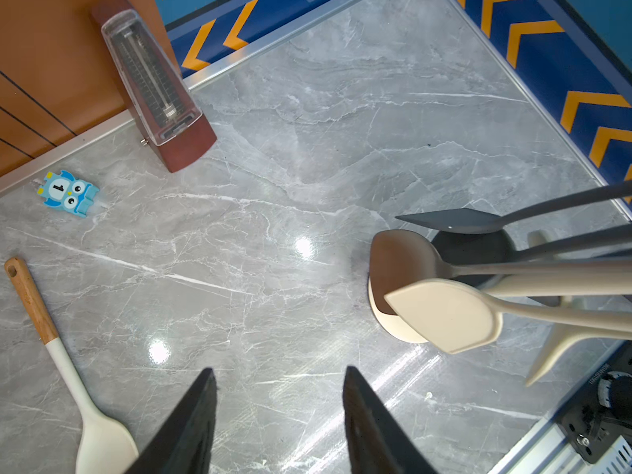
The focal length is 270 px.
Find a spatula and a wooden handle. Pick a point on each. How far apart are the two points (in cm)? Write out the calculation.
Spatula: pixel (107, 453), depth ~ 34.9 cm
Wooden handle: pixel (16, 269), depth ~ 37.4 cm
Difference across the image ~ 26.2 cm
Depth difference = 37.4 - 34.9 = 2.5 cm
Straight-line distance = sqrt(difference across the image**2 + depth difference**2) = sqrt(26.2**2 + 2.5**2) = 26.3 cm
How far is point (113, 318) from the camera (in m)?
0.382
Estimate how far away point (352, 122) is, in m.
0.470
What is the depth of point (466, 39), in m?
0.525
